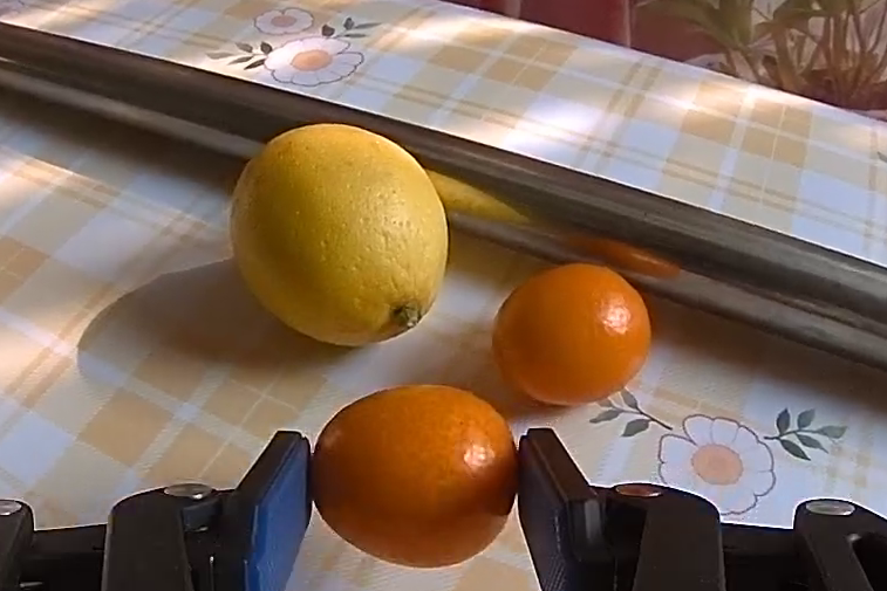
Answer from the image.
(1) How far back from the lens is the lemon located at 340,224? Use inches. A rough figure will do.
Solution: 8 inches.
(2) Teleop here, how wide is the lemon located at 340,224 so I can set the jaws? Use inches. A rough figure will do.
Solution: 2 inches.
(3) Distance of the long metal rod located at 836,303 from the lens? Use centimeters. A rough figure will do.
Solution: 22 centimeters.
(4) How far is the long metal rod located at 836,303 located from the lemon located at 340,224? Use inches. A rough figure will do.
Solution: 5 inches.
